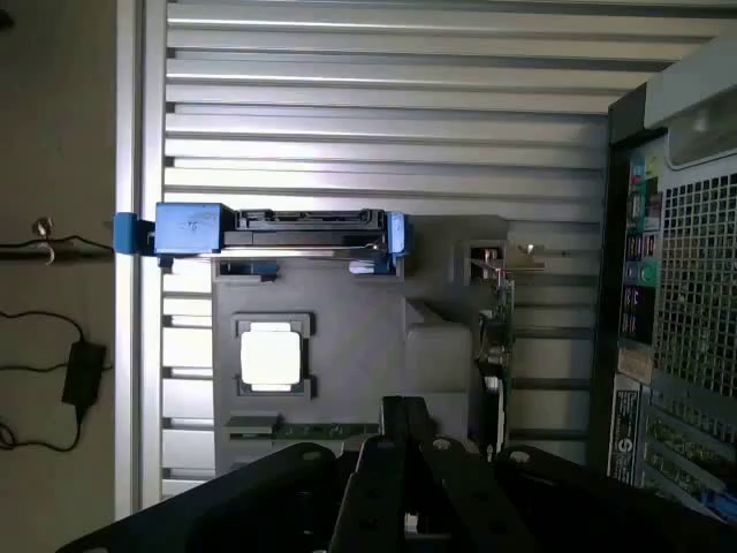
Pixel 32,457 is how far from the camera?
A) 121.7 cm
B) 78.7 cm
A
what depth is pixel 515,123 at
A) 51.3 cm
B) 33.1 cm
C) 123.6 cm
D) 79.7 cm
B
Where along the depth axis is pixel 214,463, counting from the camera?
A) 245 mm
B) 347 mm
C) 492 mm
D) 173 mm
B
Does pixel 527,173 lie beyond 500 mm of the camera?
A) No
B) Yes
A
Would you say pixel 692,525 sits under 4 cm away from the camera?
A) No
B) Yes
A
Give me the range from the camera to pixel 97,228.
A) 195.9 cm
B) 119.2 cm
B
